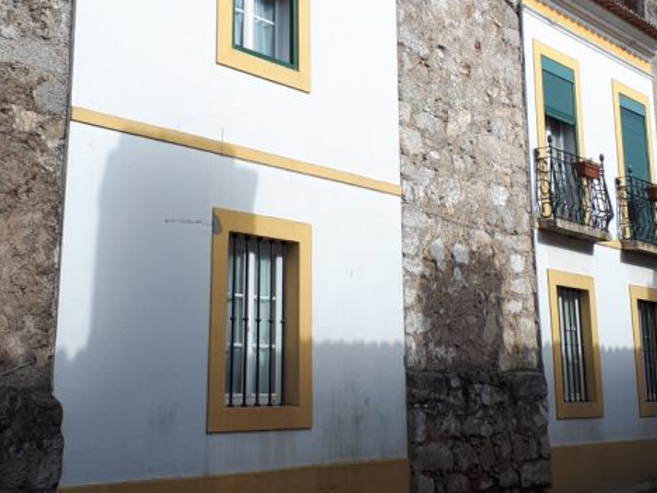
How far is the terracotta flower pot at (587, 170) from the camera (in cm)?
1159.4
